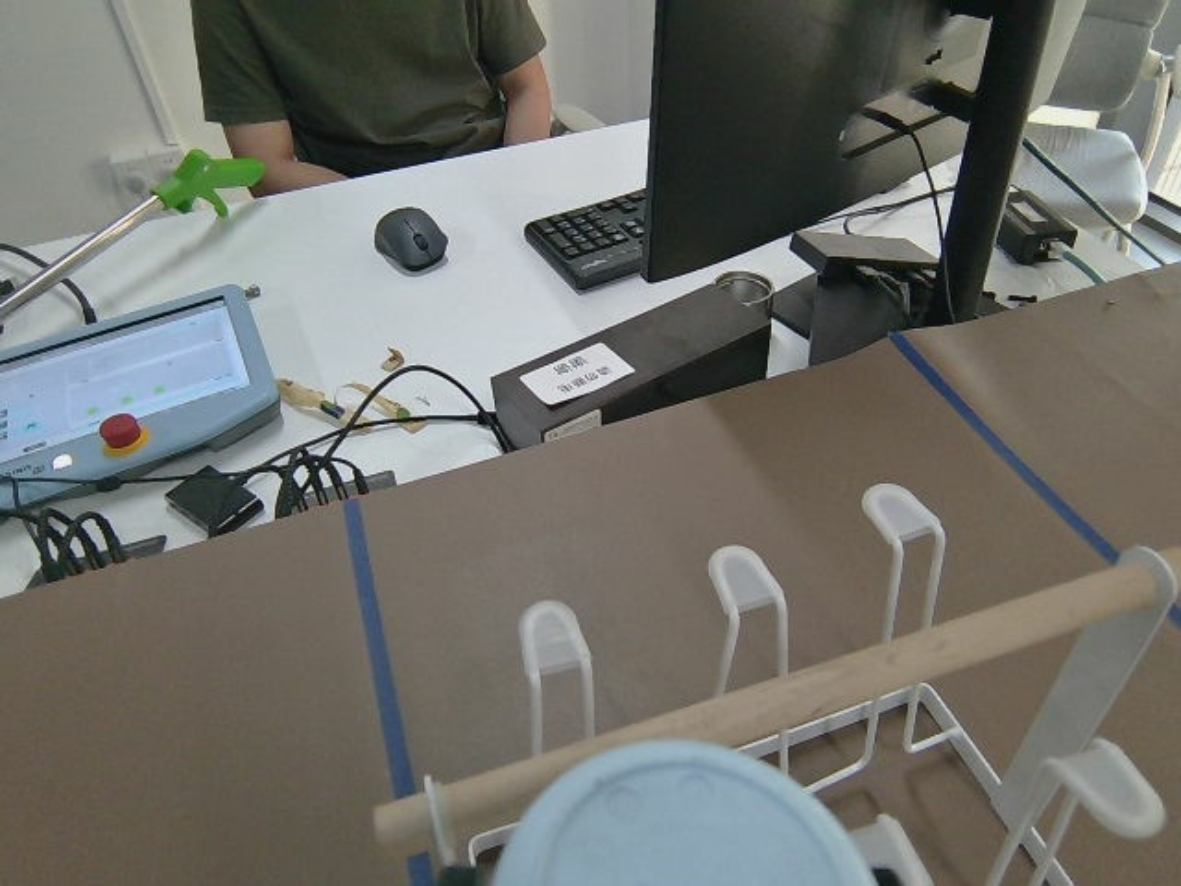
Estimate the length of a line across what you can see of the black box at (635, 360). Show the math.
Physical size: about 23.7 cm
Edges: (495, 401), (768, 322)
Size in the image = sqrt((768 - 495)^2 + (401 - 322)^2) = 284 px
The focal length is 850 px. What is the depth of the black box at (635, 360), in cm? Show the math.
Depth = focal length * physical size / size in the image = 850 * 23.7 / 284 = 70.9 cm
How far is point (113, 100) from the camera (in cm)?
203.1
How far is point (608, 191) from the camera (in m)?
1.047
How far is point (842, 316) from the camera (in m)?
0.761
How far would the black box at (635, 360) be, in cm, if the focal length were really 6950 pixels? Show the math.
Depth = focal length * physical size / size in the image = 6950 * 23.7 / 284 = 580.0 cm
